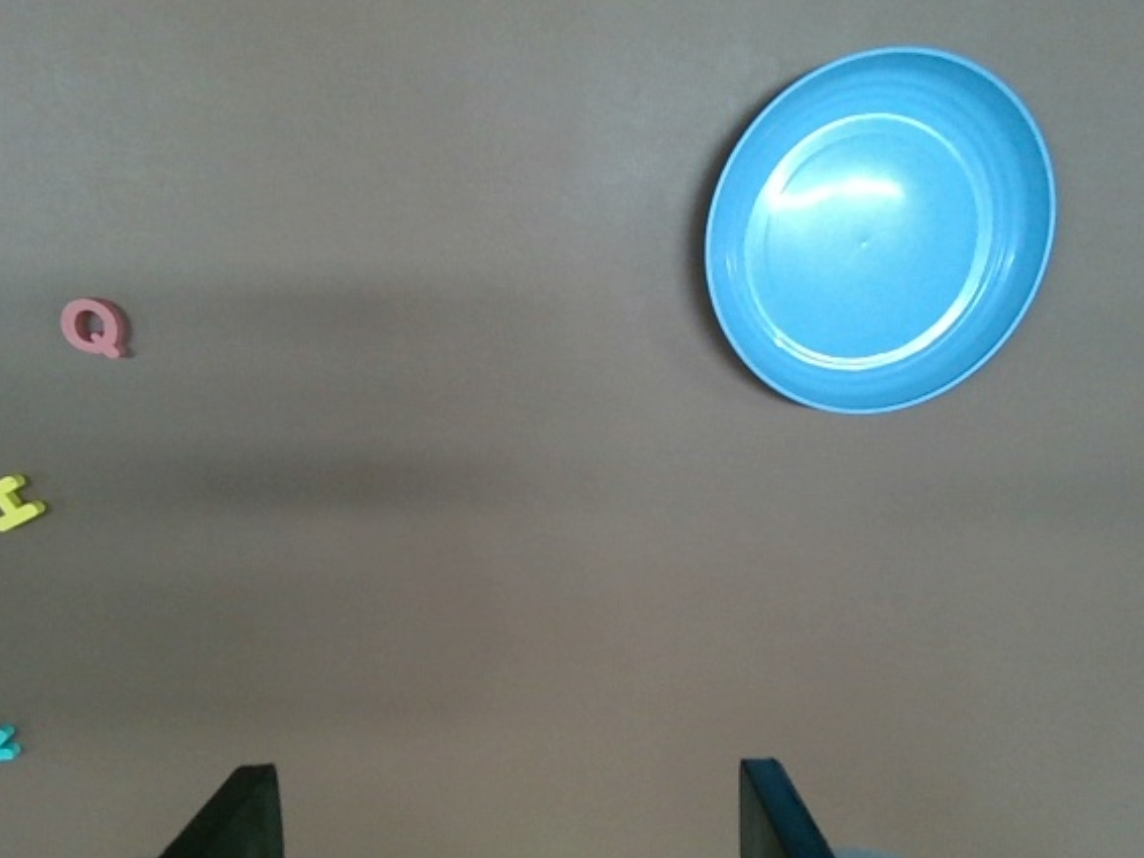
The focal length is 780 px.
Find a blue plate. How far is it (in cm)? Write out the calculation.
Location: (884, 221)
Edge pixels: (763, 112), (997, 346)
Apparent size = sqrt((997 - 763)^2 + (346 - 112)^2) = 331 px
Real size ≈ 19.4 cm
Distance = focal length * real size / apparent size = 780 * 19.4 / 331 = 45.7 cm
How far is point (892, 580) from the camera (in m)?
0.530
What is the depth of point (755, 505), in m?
0.511
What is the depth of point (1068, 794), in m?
0.591
